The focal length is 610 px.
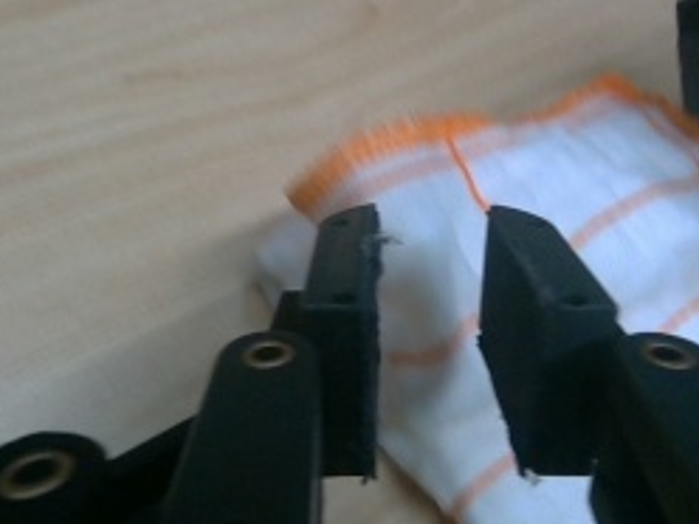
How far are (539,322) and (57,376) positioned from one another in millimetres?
117

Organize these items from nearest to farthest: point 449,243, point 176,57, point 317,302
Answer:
point 317,302 < point 449,243 < point 176,57

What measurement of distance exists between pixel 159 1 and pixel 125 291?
0.113 meters

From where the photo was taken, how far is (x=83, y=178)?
172 millimetres

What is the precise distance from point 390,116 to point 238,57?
5.5 cm

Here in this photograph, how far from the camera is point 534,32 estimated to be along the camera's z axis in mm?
243

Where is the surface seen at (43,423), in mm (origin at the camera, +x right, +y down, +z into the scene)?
(-68, 36, 140)

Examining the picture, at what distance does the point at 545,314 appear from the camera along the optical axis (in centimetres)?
7.3

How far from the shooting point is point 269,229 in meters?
0.174

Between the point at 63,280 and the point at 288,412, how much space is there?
0.116 meters

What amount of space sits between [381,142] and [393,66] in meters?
0.102

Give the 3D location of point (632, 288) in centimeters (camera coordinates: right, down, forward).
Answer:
(7.3, 0.7, 15.4)

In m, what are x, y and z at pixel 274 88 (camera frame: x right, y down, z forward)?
(-0.025, -0.057, 0.202)

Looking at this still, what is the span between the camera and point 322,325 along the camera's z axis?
0.246ft

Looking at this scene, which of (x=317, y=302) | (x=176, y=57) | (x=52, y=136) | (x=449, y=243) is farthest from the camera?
(x=176, y=57)

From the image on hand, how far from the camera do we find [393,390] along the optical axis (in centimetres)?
12.8

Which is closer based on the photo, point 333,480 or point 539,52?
point 333,480

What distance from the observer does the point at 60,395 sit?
143 mm

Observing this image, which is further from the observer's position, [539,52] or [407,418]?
[539,52]

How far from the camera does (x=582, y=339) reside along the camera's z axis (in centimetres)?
7.3

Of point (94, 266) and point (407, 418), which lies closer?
point (407, 418)

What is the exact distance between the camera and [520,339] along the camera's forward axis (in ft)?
0.266

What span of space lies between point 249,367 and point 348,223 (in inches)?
1.33
